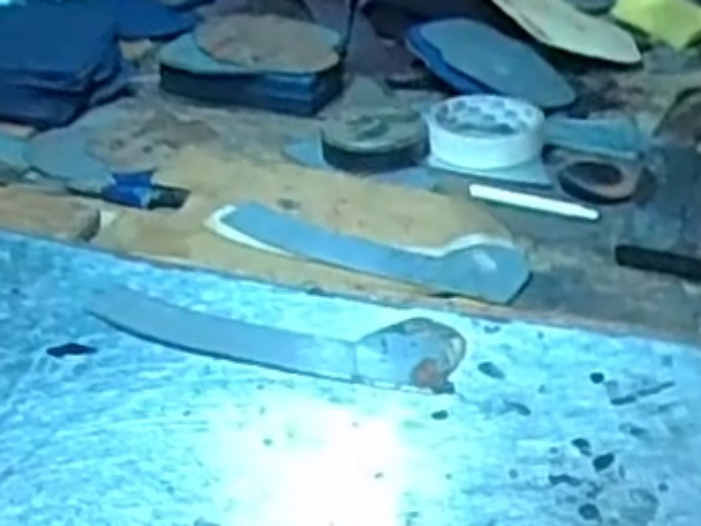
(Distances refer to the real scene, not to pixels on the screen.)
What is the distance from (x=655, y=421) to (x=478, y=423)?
8.3 cm

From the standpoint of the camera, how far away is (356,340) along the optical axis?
64.9 cm

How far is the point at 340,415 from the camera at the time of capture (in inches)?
23.38

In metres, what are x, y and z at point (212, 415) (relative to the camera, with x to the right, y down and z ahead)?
(-0.070, 0.078, 0.595)

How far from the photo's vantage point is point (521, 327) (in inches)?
25.34

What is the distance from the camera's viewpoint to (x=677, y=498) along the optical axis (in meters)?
0.530

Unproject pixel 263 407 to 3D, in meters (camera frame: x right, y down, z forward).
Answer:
(-0.045, 0.074, 0.601)

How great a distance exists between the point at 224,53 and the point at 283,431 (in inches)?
20.64

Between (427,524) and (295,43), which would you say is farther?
(295,43)

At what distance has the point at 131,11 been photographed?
3.905 feet

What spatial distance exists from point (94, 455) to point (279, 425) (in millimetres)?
94

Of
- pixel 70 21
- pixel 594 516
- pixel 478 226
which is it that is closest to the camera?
pixel 594 516

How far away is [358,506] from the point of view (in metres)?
0.538

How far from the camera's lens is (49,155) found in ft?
2.975

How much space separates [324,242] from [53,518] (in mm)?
293

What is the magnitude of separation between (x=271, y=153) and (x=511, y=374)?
0.354 m

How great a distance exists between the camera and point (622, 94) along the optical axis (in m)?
1.046

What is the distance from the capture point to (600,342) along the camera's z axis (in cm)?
62.9

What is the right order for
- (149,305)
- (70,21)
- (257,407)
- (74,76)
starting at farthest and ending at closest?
(70,21)
(74,76)
(149,305)
(257,407)

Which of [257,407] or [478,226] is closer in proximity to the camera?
[257,407]

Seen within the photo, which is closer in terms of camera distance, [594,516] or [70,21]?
[594,516]

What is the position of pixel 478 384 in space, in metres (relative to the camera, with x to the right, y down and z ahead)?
(0.065, 0.062, 0.606)

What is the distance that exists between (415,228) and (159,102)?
0.320m
